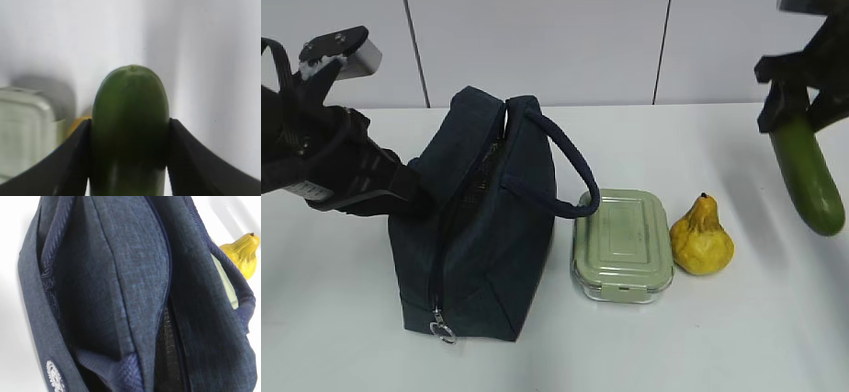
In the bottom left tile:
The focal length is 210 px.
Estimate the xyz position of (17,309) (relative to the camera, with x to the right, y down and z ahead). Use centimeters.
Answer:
(-14.0, 1.9, 26.5)

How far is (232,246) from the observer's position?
385 millimetres

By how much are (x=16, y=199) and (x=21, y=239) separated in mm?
68

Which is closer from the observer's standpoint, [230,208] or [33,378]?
[33,378]

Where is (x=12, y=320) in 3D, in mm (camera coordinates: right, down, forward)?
(-142, 32, 260)

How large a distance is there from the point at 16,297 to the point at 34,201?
152 mm

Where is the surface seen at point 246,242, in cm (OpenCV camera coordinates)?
(20.2, -9.1, 36.6)

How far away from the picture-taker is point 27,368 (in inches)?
9.86

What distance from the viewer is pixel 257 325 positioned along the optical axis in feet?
1.31

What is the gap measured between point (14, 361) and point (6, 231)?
0.565ft

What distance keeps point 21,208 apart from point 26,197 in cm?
2.2

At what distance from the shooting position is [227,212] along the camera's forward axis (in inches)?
18.54

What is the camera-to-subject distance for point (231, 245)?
388 millimetres

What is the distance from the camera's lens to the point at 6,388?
238 millimetres

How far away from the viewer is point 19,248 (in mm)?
288

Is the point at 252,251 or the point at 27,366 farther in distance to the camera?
the point at 252,251

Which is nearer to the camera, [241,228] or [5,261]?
[5,261]

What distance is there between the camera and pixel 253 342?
383 millimetres

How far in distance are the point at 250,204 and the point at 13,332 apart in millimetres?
566

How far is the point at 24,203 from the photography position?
0.31m

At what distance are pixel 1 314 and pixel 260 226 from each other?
0.55m
